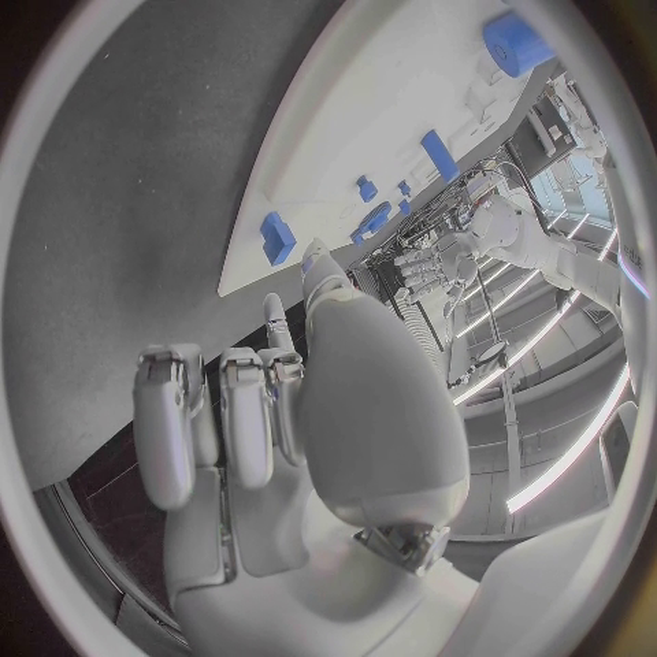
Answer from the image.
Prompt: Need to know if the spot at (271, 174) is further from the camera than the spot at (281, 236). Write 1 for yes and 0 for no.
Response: 0

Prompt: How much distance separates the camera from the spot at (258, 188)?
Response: 3.6 in

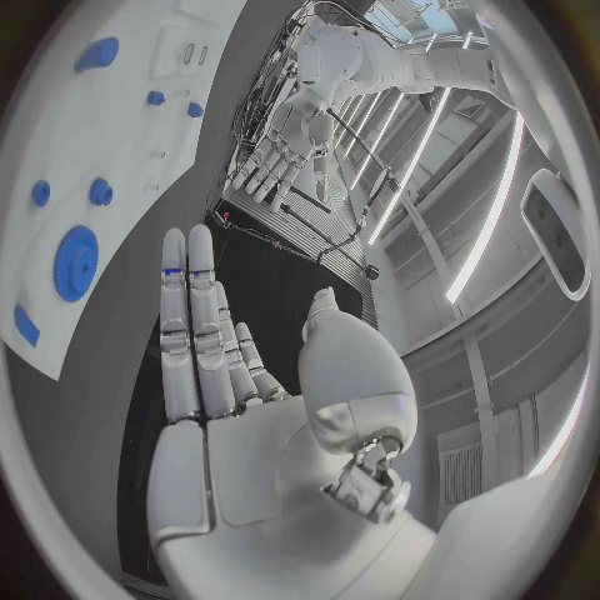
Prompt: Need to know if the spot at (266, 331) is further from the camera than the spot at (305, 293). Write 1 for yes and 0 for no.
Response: 0

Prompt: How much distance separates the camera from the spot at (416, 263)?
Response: 100.0 in

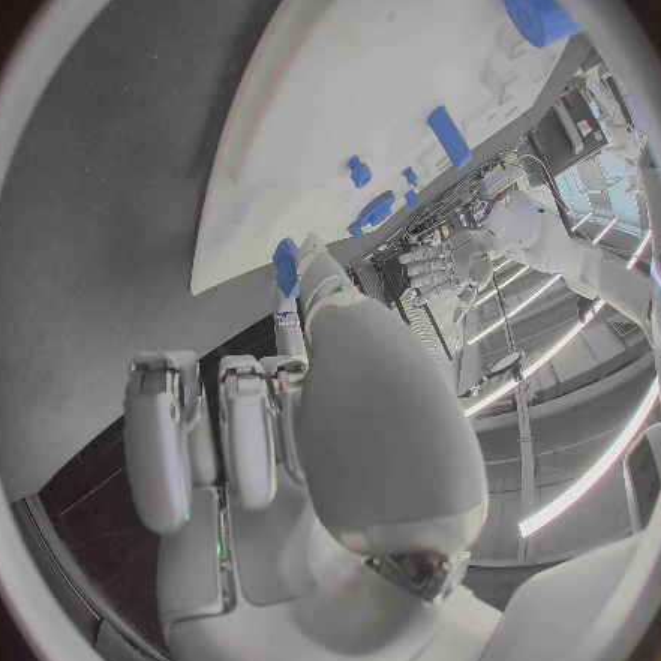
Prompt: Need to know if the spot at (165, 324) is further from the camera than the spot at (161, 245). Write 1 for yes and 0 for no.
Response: 1

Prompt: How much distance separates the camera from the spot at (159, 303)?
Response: 5.4 in

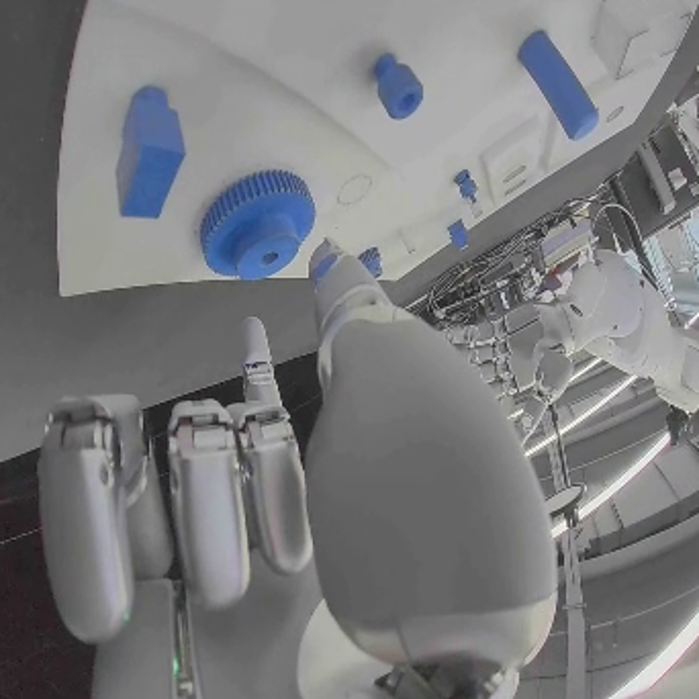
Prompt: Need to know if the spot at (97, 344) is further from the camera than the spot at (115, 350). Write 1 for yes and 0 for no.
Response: 0

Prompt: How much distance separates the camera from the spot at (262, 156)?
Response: 4.0 in

